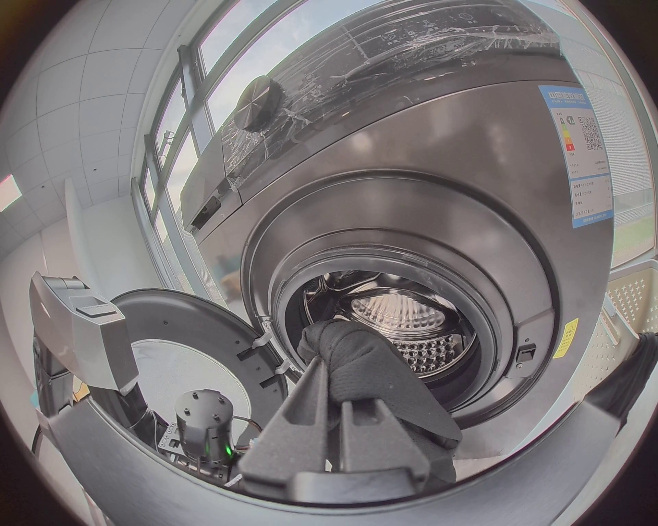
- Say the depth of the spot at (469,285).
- 13.1 cm.
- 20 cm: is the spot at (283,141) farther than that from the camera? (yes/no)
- No.
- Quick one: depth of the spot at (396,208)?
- 13.6 cm.
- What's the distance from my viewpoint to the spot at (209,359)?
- 25.4 cm.
